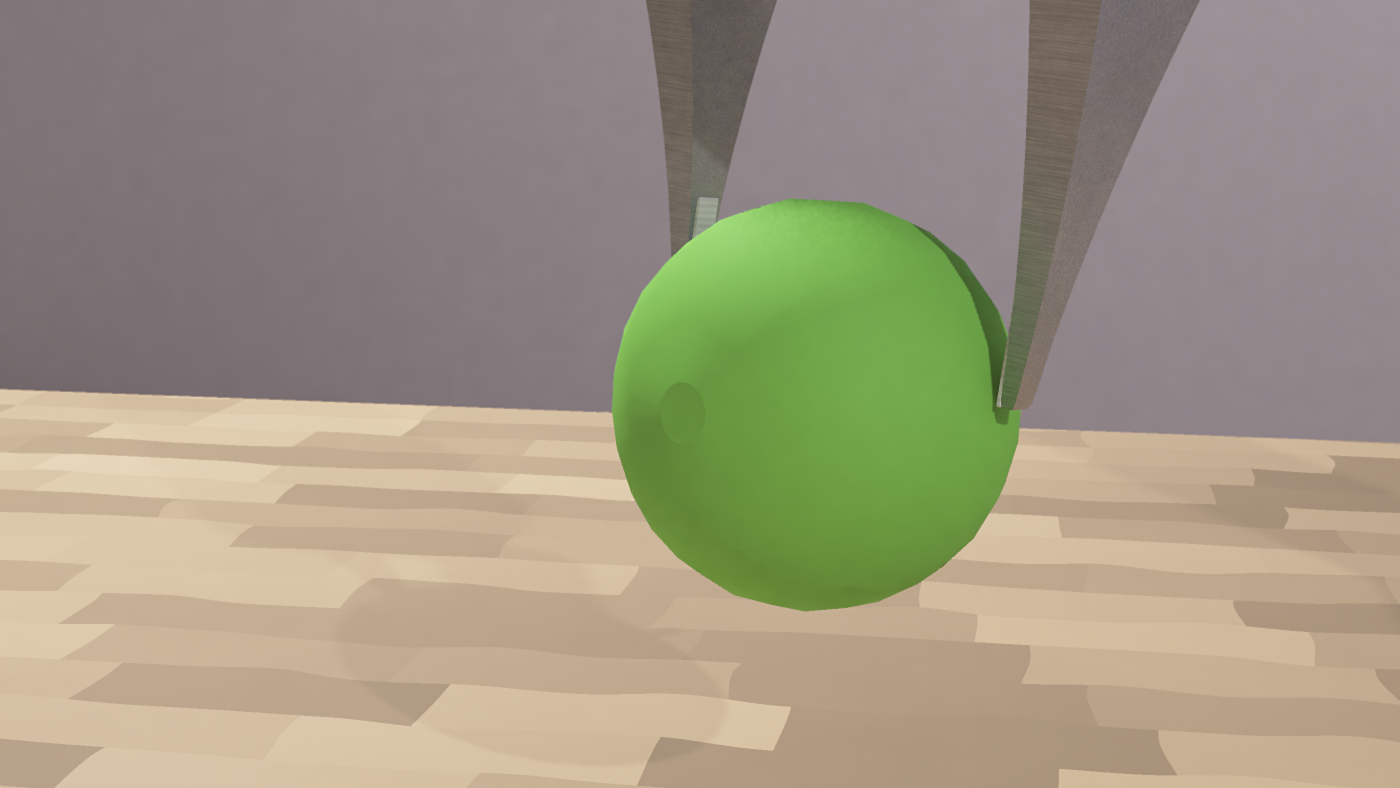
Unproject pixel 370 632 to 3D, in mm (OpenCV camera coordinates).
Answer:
(-88, 64, 512)

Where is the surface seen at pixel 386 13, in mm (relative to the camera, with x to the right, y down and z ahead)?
(-549, -666, 3358)

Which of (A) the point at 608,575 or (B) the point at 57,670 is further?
(A) the point at 608,575

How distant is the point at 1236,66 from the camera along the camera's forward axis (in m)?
2.746

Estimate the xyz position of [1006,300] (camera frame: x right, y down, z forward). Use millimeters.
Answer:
(473, -144, 2959)

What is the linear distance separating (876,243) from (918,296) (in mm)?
13

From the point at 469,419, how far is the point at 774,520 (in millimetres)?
453

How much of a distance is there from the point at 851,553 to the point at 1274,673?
0.641ft

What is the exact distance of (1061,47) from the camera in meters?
0.312

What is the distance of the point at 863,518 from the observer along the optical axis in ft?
1.077

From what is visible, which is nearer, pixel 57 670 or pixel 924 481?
pixel 924 481

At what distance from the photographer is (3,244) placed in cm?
385.6

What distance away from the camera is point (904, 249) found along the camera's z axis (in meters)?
0.338

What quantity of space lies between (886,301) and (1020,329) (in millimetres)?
24

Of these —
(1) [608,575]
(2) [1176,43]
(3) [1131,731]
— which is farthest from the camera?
(1) [608,575]

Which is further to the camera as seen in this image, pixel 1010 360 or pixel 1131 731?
pixel 1131 731

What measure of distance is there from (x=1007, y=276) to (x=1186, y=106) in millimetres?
371

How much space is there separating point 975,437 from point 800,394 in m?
0.033

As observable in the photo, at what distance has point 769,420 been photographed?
1.066 ft

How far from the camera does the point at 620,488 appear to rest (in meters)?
0.663

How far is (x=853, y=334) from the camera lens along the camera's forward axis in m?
0.325

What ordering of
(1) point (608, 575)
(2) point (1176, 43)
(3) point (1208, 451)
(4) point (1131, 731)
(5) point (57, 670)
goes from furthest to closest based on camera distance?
(3) point (1208, 451), (1) point (608, 575), (5) point (57, 670), (4) point (1131, 731), (2) point (1176, 43)

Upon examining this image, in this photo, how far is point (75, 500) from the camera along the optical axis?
0.646m
